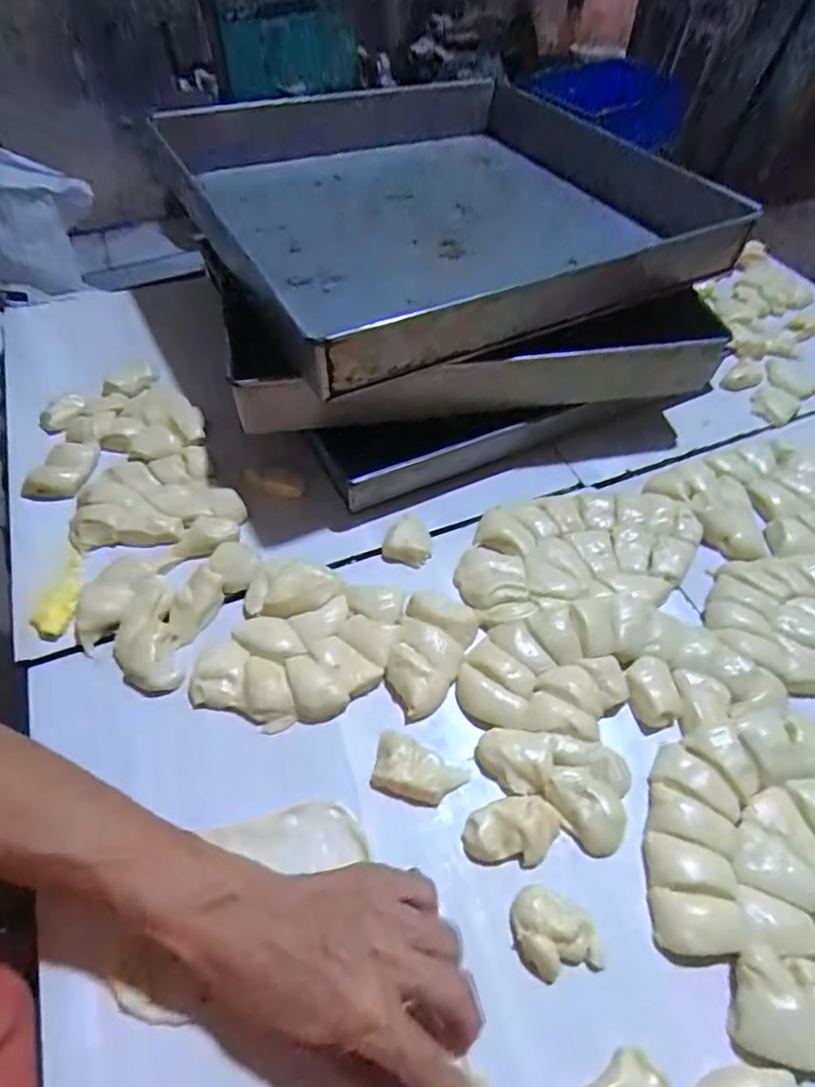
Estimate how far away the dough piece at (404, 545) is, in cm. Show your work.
Edge pixels: (408, 515), (408, 566)
Actual size ≈ 4.3 cm
Size in the image = 566 − 515 = 51 px
Focal length ≈ 580 px
Distance from the camera = focal length × actual size ÷ size in the image = 580 × 4.3 ÷ 51 = 48.9 cm
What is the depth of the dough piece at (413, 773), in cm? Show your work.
Edge pixels: (381, 734), (466, 783)
Actual size ≈ 6.4 cm
Size in the image = √((466 − 381)² + (783 − 734)²) = 98 px
Distance from the camera = focal length × actual size ÷ size in the image = 580 × 6.4 ÷ 98 = 37.9 cm
